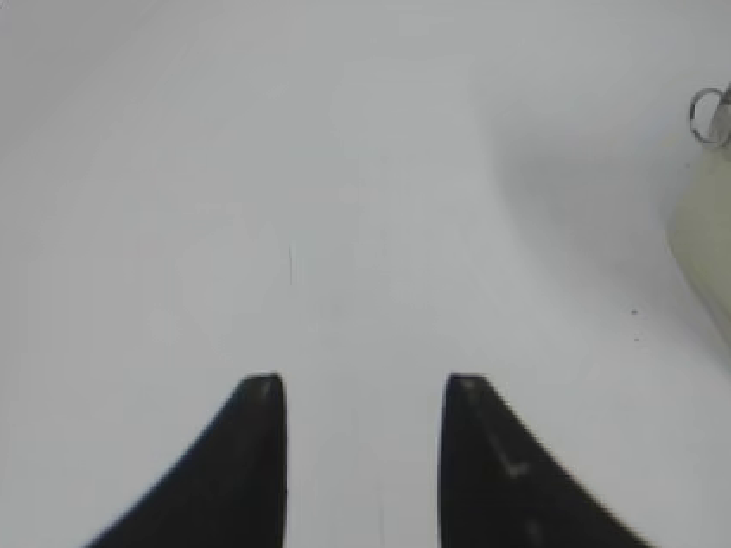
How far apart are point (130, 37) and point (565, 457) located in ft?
1.407

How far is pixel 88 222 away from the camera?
48.5 centimetres

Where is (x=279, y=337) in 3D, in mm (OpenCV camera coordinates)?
(-44, 32, 436)

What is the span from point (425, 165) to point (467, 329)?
130mm

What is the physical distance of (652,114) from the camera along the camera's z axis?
575 mm

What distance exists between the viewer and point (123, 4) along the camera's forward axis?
2.117 feet

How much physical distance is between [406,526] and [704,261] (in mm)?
212

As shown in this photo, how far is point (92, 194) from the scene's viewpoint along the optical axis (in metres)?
0.501

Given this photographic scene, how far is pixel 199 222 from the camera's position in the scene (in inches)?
19.21

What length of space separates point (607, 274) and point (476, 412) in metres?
0.388

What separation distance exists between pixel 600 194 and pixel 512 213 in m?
0.059

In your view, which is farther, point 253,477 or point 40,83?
point 40,83

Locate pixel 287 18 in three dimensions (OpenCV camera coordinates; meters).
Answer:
(-0.060, -0.196, 0.638)

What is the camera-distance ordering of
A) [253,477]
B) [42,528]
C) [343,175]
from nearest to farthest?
[253,477]
[42,528]
[343,175]

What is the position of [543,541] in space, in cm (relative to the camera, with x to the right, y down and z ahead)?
(1.6, 2.4, 8.0)

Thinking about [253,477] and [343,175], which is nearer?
[253,477]

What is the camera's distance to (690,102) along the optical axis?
1.921 ft

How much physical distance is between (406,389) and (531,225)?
0.455ft

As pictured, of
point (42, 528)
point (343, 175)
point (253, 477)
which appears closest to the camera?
point (253, 477)

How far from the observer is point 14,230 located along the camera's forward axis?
480 millimetres

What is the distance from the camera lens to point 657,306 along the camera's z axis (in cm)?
46.0

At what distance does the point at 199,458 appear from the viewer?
9.4 centimetres

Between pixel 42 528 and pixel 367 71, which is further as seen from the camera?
pixel 367 71
